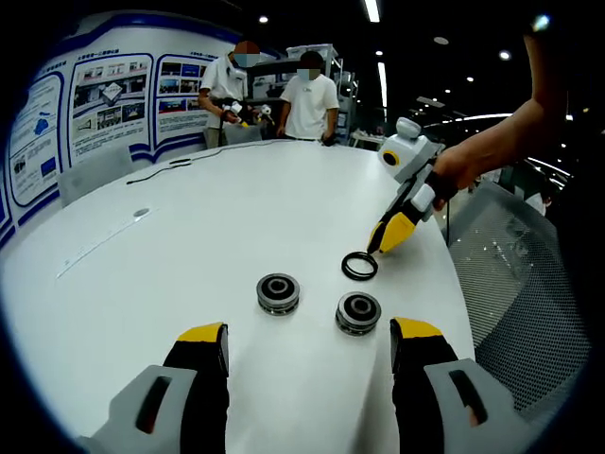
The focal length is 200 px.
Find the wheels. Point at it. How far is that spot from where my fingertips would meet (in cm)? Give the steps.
Where the fingertips would meet: pixel (312, 325), depth ≈ 11.6 cm
Wheels: pixel (277, 293), depth ≈ 17.6 cm
Ahead = object depth - fingertip depth = 17.6 - 11.6 = 6.0 cm
Right of the fingertips ≈ -3.0 cm
Down from the fingertips ≈ -0.2 cm
Straight-line distance = sqrt(ahead^2 + right^2 + down^2) = sqrt(6.0^2 + (-3.0)^2 + (-0.2)^2) = 6.7 cm
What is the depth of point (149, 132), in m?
1.390
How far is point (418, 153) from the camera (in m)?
0.220
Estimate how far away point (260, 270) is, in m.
0.230
